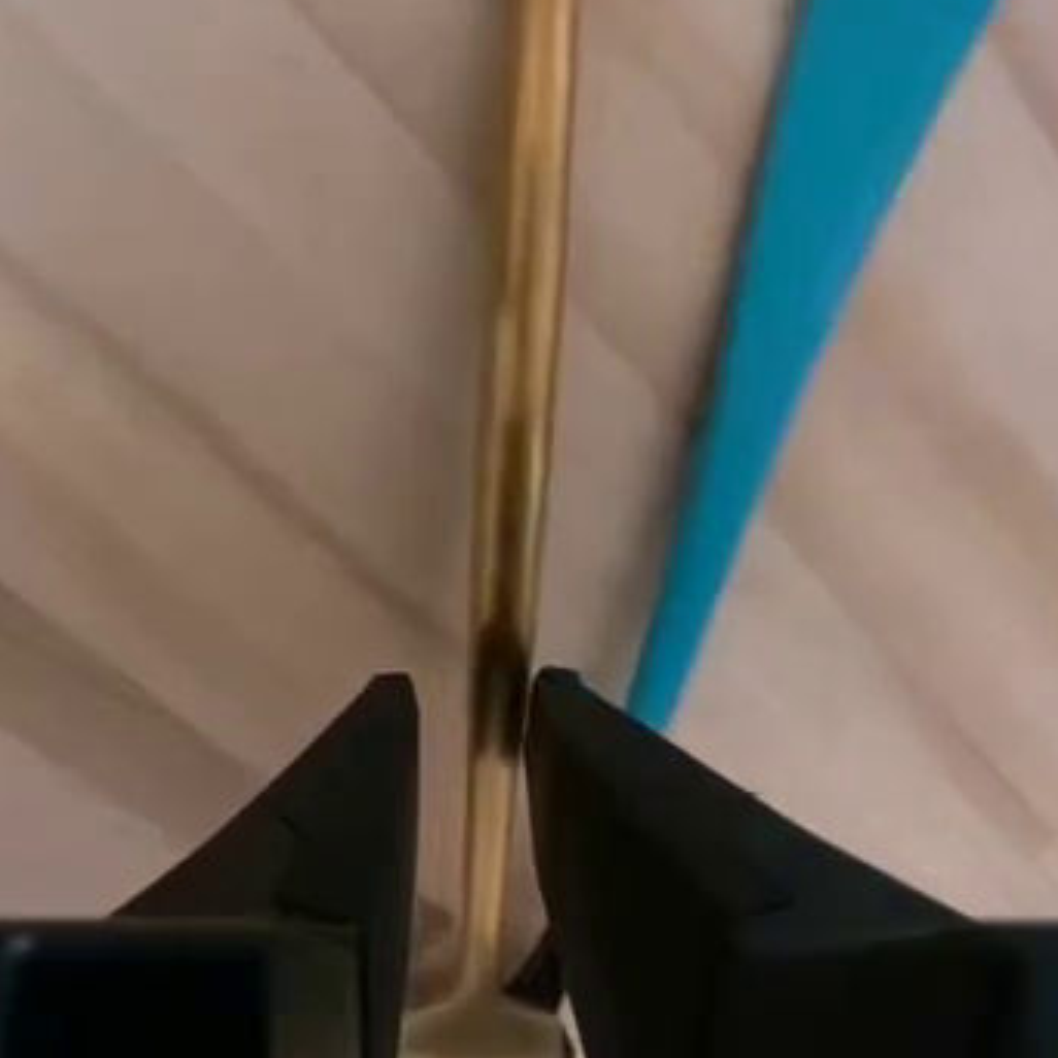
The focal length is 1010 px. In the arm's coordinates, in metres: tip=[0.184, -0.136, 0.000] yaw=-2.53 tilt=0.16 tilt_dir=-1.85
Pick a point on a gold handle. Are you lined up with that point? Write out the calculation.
Gold handle: pixel (502, 638)
Where the gripper would land: (469, 680)
Error right in the image ≈ 0.003 m
Error up in the image ≈ 0.005 m
Image right, in the arm's axes = (cos(yaw), sin(yaw)) = (cos(-2.53), sin(-2.53)) = (-0.819, -0.574)
Image up, in the arm's axes = (-sin(yaw), cos(yaw)) = (0.574, -0.819)
Move = error right × image right + error up × image up = 0.003 × (-0.819, -0.574) + 0.005 × (0.574, -0.819) = (0.000, -0.006) m
Target = tip + move = (0.184, -0.136) + (0.000, -0.006) = (0.184, -0.142) m
Length of the move = √(0.000² + (-0.006)²) = 0.006 m
Lined up (within 0.02 m)? 0.006 < 0.02, so yes
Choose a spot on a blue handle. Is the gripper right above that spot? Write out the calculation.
Blue handle: pixel (796, 320)
Where the gripper would land: (469, 680)
Error right in the image ≈ 0.038 m
Error up in the image ≈ 0.040 m
Image right, in the arm's axes = (cos(yaw), sin(yaw)) = (cos(-2.53), sin(-2.53)) = (-0.819, -0.574)
Image up, in the arm's axes = (-sin(yaw), cos(yaw)) = (0.574, -0.819)
Move = error right × image right + error up × image up = 0.038 × (-0.819, -0.574) + 0.040 × (0.574, -0.819) = (-0.008, -0.055) m
Target = tip + move = (0.184, -0.136) + (-0.008, -0.055) = (0.176, -0.191) m
Length of the move = √((-0.008)² + (-0.055)²) = 0.056 m
Lined up (within 0.02 m)? 0.056 ≥ 0.02, so no
